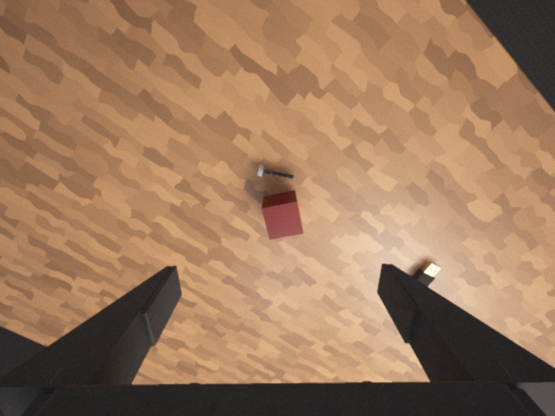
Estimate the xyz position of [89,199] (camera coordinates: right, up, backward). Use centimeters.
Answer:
(-17.0, 0.7, -22.1)

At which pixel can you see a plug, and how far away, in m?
(427,273), 0.242 m

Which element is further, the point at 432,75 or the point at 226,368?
the point at 226,368

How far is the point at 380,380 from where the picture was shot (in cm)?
31.2

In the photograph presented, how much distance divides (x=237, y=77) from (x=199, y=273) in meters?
0.185

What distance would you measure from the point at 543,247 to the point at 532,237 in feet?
0.058

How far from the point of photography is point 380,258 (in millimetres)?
243

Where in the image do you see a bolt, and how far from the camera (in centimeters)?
(271,172), 20.5 centimeters

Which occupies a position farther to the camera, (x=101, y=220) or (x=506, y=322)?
(x=506, y=322)

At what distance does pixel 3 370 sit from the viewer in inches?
64.20

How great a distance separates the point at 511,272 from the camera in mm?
249

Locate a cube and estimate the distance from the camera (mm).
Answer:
(282,215), 195 mm

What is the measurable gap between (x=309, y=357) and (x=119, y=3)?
1.235 feet

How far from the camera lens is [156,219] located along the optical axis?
0.228 meters

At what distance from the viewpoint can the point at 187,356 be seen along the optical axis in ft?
0.976

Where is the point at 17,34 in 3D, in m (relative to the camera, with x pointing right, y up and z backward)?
(-0.185, 0.124, -0.174)

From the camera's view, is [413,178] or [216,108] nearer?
[216,108]

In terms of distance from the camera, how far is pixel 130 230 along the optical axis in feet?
0.765

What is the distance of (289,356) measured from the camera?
0.297 meters

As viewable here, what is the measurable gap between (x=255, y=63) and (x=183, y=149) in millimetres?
88
